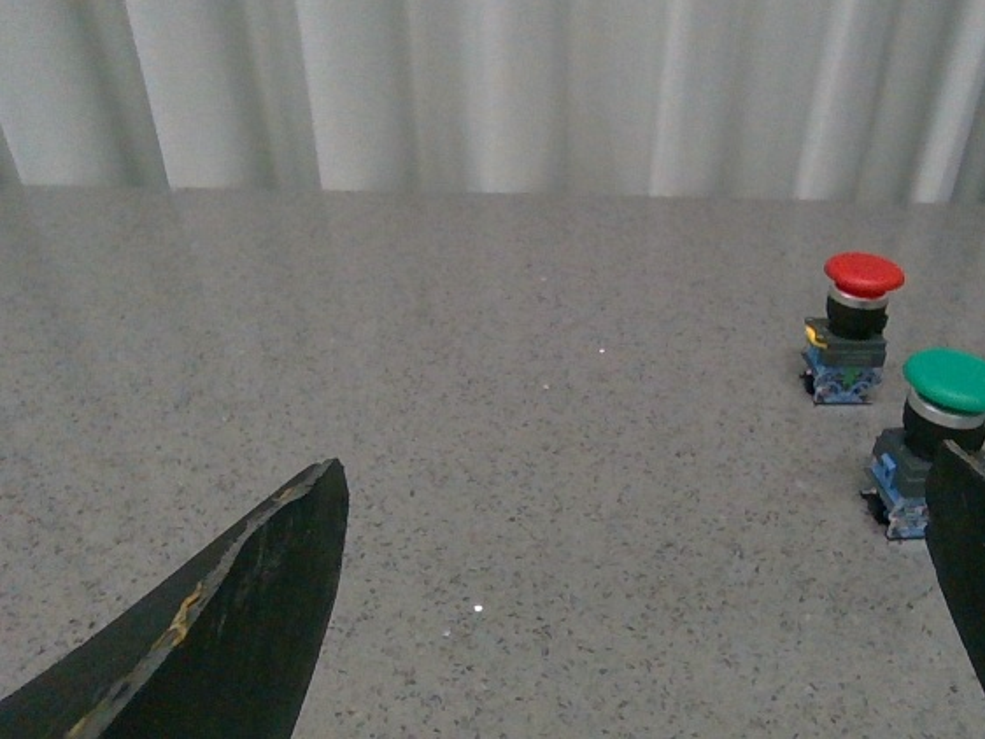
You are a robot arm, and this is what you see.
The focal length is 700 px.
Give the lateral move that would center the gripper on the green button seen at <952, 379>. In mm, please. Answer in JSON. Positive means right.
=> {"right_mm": 142}
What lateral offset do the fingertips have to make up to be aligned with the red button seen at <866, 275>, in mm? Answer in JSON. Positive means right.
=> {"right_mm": 143}
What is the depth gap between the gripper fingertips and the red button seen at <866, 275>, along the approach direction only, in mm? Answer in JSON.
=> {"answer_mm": 234}
